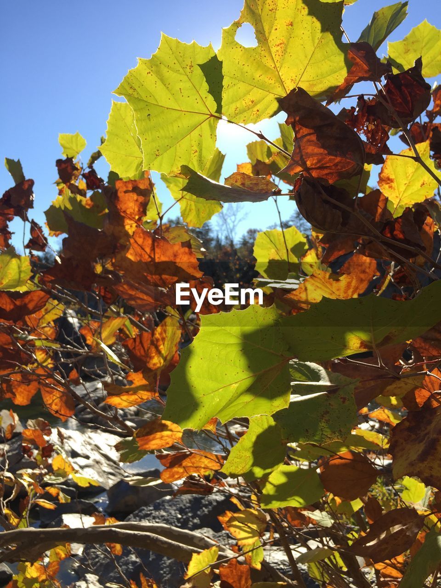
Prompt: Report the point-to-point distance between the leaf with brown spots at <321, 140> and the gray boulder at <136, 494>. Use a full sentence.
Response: A string stretched from the leaf with brown spots at <321, 140> to the gray boulder at <136, 494> would measure 4058 millimetres.

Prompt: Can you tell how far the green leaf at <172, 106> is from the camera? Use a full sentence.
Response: In camera coordinates, the green leaf at <172, 106> has a depth of 632 millimetres.

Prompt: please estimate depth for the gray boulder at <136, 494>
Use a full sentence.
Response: The range from the camera to the gray boulder at <136, 494> is 4231 millimetres.

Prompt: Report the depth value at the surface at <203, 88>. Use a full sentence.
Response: From the lens, the surface at <203, 88> is about 619 millimetres away.

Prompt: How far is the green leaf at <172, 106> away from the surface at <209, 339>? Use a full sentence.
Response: Measured point to point, the green leaf at <172, 106> and the surface at <209, 339> are 278 millimetres apart.

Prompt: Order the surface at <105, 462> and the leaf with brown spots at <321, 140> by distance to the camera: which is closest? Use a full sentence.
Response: Of the surface at <105, 462> and the leaf with brown spots at <321, 140>, the lower depth value goes to the leaf with brown spots at <321, 140>.

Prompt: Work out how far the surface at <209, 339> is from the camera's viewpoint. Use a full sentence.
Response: The surface at <209, 339> sits 486 millimetres from the camera.

